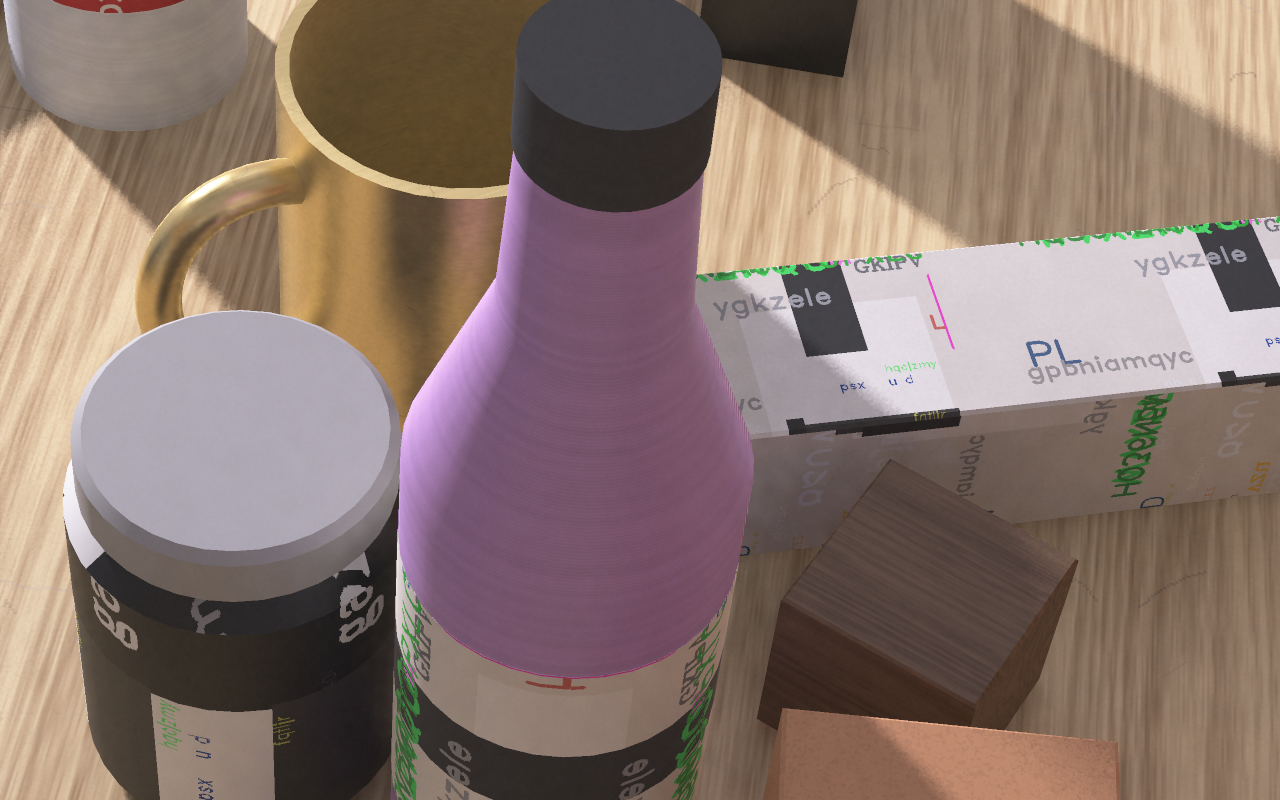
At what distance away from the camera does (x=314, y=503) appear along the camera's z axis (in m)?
0.532

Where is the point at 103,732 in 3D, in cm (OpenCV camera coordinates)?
(-10.8, 6.7, 58.7)

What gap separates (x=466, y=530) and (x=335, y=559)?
0.068 m

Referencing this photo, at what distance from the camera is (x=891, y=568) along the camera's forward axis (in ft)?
1.961

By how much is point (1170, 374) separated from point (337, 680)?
201mm

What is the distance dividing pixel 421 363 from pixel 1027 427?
13.3 cm

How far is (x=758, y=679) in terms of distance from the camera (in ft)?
2.075

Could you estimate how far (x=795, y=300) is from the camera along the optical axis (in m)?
0.644

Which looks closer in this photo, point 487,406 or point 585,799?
point 487,406

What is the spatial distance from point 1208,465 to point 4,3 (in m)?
0.312

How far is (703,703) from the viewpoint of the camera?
525 mm

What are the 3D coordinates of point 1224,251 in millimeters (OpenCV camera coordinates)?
(134, -34, 664)

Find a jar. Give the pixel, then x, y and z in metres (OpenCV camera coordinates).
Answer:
[236,560], at (-0.073, 0.029, 0.524)

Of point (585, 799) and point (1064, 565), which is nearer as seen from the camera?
point (585, 799)

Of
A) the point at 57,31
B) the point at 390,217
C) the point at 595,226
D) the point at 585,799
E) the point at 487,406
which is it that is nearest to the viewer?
the point at 595,226

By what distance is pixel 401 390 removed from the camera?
25.09 inches

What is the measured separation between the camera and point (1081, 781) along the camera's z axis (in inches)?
20.17

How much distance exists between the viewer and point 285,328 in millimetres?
558
